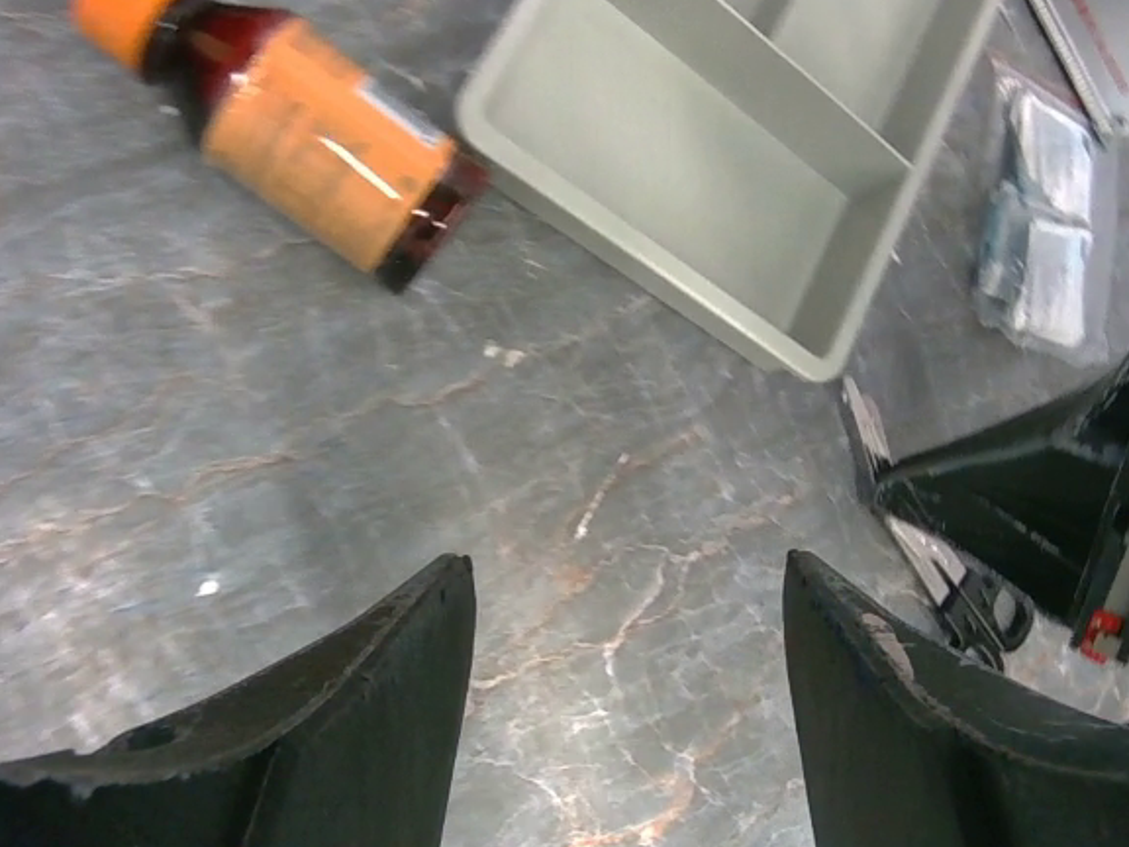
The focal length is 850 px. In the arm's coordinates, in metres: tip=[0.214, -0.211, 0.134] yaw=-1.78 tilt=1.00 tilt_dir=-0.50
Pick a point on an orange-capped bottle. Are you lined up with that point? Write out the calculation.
Orange-capped bottle: pixel (296, 126)
Going straight down, the gripper lands at: (465, 550)
Offset right in the picture ≈ -0.053 m
Offset up in the picture ≈ 0.104 m
Picture right, in the arm's axes = (cos(yaw), sin(yaw)) = (cos(-1.78), sin(-1.78)) = (-0.208, -0.978)
Picture up, in the arm's axes = (-sin(yaw), cos(yaw)) = (0.978, -0.208)
Move = offset right * picture right + offset up * picture up = -0.053 * (-0.208, -0.978) + 0.104 * (0.978, -0.208) = (0.113, 0.030) m
New position = tip + move = (0.214, -0.211) + (0.113, 0.030) = (0.327, -0.181) m
Distance to move = sqrt(0.113^2 + 0.030^2) = 0.117 m
Lined up (within 0.02 m)? 0.117 >= 0.02, so no
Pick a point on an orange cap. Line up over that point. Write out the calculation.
Orange cap: pixel (112, 32)
Going straight down, the gripper lands at: (465, 550)
Offset right in the picture ≈ -0.094 m
Offset up in the picture ≈ 0.125 m
Picture right, in the arm's axes = (cos(yaw), sin(yaw)) = (cos(-1.78), sin(-1.78)) = (-0.208, -0.978)
Picture up, in the arm's axes = (-sin(yaw), cos(yaw)) = (0.978, -0.208)
Move = offset right * picture right + offset up * picture up = -0.094 * (-0.208, -0.978) + 0.125 * (0.978, -0.208) = (0.142, 0.066) m
New position = tip + move = (0.214, -0.211) + (0.142, 0.066) = (0.356, -0.145) m
Distance to move = sqrt(0.142^2 + 0.066^2) = 0.157 m
Already lined up (within 0.02 m)? 0.157 >= 0.02, so no
